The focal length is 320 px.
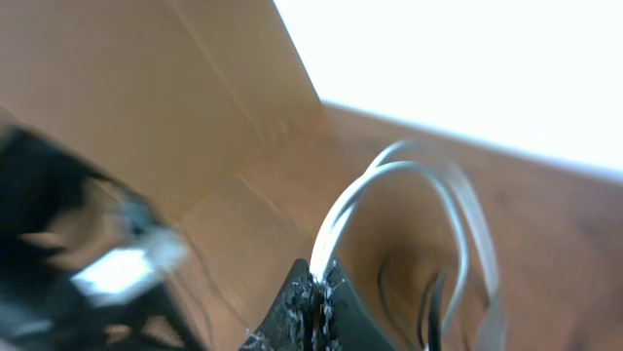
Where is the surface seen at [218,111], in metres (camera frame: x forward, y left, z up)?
(0.810, 0.231, 0.160)

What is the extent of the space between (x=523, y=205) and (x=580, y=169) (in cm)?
10.2

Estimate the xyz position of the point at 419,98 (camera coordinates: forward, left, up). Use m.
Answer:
(0.647, -0.227, 0.154)

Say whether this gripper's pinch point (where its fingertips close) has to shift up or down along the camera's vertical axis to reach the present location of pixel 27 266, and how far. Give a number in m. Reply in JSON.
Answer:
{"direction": "down", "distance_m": 0.027}

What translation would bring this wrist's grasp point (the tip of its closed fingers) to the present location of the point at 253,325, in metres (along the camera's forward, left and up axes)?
(0.436, 0.093, -0.220)

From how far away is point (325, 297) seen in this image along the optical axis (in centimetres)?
7.0

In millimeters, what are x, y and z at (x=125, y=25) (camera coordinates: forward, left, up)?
(626, 367, 296)

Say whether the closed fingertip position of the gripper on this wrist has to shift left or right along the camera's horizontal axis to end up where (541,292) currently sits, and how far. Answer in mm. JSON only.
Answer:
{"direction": "right", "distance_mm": 295}

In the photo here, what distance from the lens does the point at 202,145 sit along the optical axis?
820mm

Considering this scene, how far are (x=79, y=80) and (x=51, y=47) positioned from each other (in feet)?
0.221

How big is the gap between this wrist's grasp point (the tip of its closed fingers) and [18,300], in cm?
21.4

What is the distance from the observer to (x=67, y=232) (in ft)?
0.776

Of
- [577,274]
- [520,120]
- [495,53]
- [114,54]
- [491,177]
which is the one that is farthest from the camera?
[114,54]

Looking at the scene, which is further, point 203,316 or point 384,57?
point 384,57

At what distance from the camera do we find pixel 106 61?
62.9 cm

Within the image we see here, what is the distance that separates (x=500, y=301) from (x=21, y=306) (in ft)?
1.596

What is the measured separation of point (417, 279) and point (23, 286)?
1.472 ft

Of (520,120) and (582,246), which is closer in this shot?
(582,246)

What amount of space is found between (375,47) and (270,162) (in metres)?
0.395

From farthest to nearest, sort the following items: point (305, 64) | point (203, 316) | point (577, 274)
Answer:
point (305, 64) > point (203, 316) > point (577, 274)

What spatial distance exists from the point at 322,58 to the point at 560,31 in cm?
52.4

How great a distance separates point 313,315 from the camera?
6.5cm

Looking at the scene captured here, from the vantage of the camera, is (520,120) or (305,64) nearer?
(520,120)

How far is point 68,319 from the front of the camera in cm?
20.0

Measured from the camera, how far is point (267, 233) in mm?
672

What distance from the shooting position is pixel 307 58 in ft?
2.869

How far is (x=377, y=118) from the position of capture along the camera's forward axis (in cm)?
80.3
